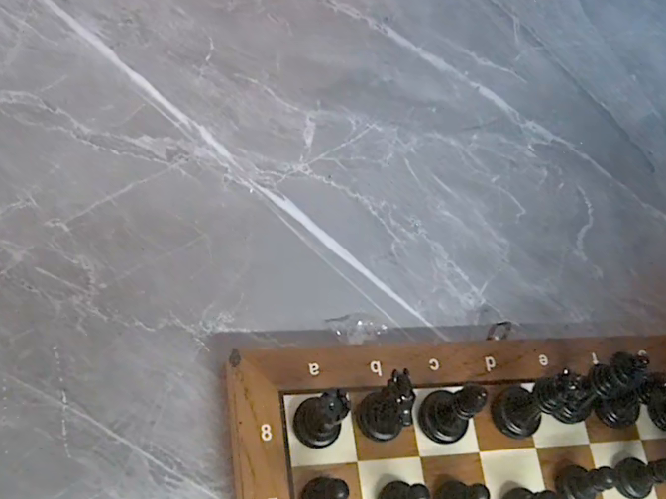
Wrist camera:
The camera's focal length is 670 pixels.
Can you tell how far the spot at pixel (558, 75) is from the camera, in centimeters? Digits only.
39.1
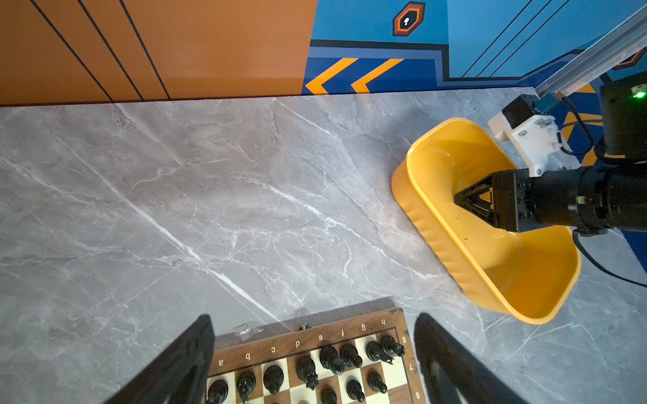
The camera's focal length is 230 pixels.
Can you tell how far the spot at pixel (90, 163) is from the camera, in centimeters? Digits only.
27.3
